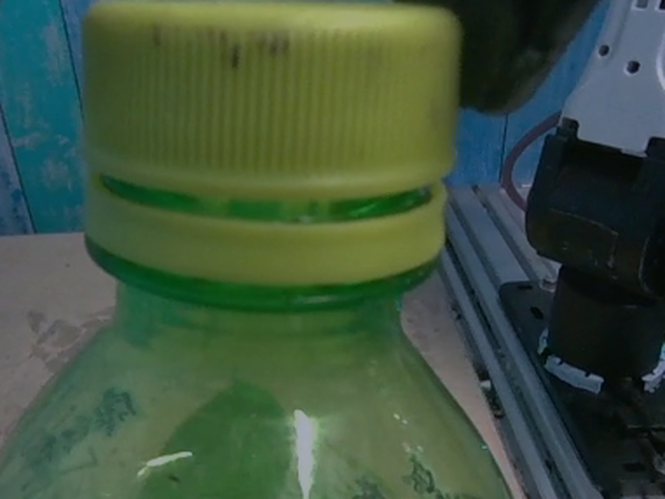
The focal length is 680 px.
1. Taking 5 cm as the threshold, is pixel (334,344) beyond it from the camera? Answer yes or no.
Yes
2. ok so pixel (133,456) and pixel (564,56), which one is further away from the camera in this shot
Pixel (564,56)
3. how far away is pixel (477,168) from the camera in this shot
71.1 cm
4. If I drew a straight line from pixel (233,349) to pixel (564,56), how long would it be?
67.1 cm
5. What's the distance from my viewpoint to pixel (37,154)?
66.4 cm
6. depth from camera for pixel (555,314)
41.5 cm
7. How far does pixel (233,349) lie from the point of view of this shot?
6.0 cm
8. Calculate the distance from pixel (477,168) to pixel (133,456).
68.0 cm
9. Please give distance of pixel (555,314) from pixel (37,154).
51.3 cm
